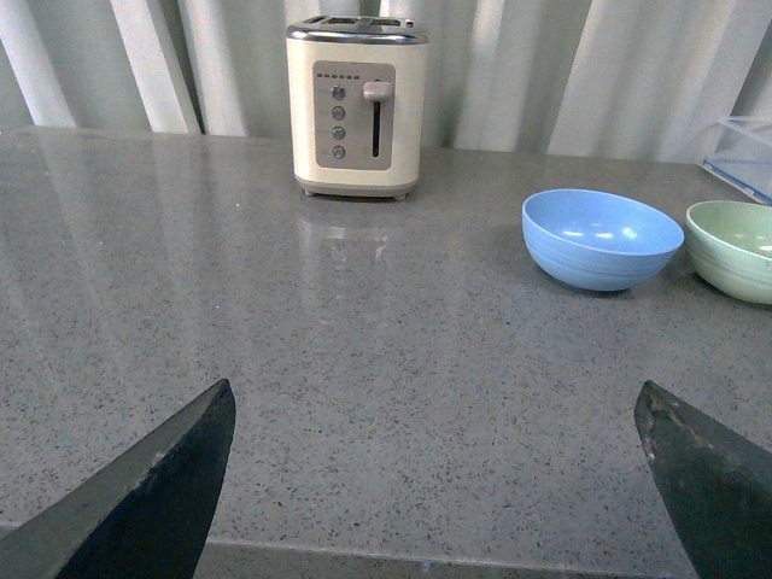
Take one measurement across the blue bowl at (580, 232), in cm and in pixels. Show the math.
Actual size ≈ 12.4 cm
Edge pixels: (525, 240), (683, 240)
Apparent size = 683 - 525 = 158 px
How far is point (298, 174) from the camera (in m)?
0.559
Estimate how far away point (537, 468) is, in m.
0.260
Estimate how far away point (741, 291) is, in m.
0.402
